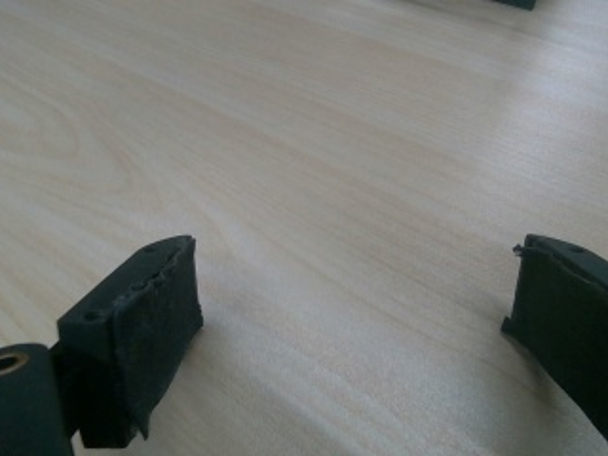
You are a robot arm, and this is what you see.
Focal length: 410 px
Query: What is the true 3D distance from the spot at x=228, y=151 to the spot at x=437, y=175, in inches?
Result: About 2.9 inches
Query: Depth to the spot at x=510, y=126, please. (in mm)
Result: About 150 millimetres
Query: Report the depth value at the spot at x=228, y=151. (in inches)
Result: About 5.8 inches
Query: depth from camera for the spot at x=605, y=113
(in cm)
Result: About 15.3 centimetres
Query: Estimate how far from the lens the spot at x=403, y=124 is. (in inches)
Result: About 6.0 inches
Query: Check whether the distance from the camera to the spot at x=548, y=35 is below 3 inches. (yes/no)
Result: No
